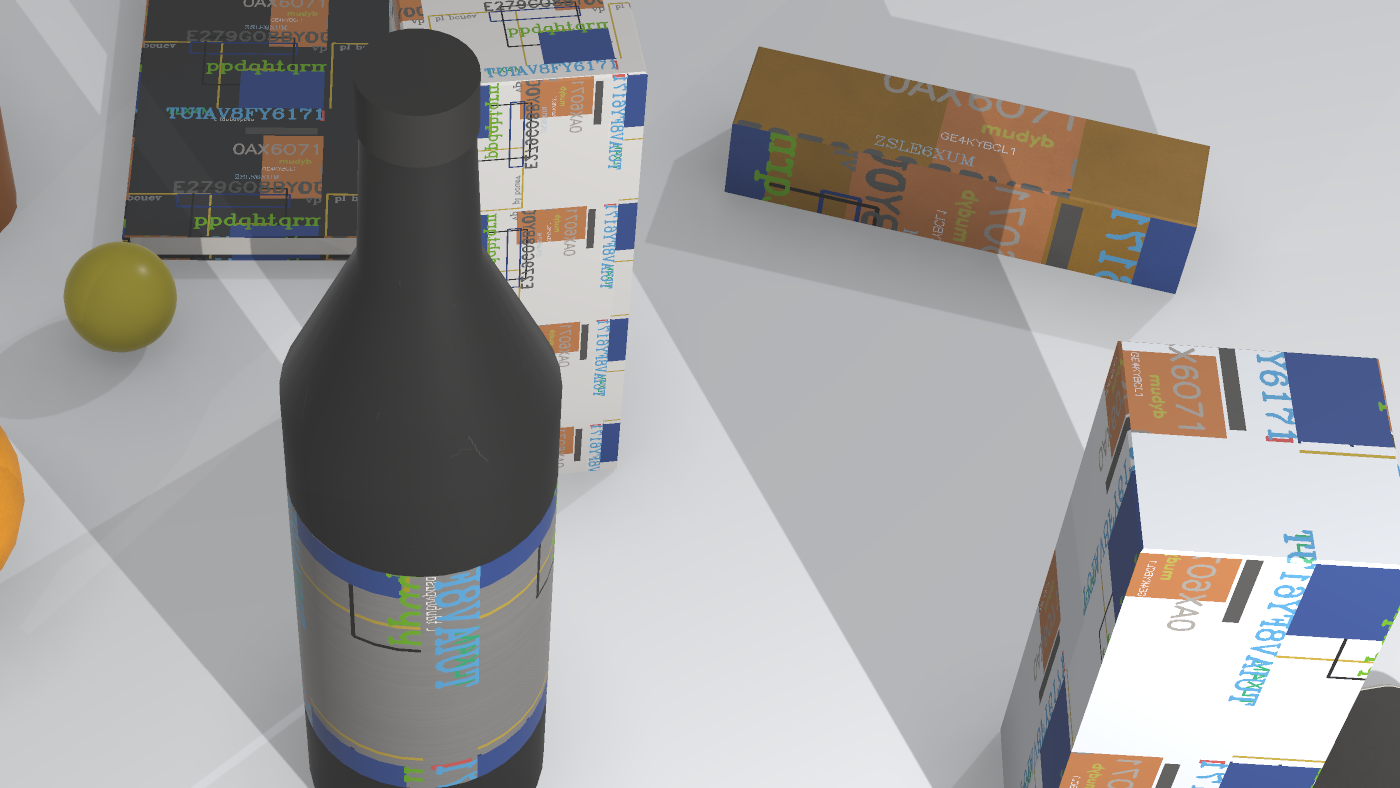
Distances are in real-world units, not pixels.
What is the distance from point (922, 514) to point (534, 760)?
0.592 feet

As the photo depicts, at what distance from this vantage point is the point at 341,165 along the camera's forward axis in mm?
986

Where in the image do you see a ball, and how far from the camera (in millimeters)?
(120, 297), 907 millimeters

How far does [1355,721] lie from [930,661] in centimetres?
14.3

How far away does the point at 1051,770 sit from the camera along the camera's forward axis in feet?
2.504

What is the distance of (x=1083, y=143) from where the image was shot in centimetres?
98.7

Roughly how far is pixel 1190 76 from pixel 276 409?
41.0 centimetres

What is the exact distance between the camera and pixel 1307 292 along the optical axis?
3.277 feet

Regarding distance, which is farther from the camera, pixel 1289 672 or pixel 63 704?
pixel 63 704

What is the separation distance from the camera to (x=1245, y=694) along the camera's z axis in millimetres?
710

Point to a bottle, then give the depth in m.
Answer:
(422,460), 0.667 m

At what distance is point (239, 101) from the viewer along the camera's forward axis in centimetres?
100.4

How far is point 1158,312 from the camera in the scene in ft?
3.236

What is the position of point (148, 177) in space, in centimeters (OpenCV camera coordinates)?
(-20.8, -8.2, 97.4)

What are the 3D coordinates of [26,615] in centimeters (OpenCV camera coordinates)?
(-22.5, 7.4, 86.0)

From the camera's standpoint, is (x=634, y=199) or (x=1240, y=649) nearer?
(x=1240, y=649)

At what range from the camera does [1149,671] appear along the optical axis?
2.305ft

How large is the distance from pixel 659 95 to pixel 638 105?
26.4 cm

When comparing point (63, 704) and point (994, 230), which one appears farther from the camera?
point (994, 230)
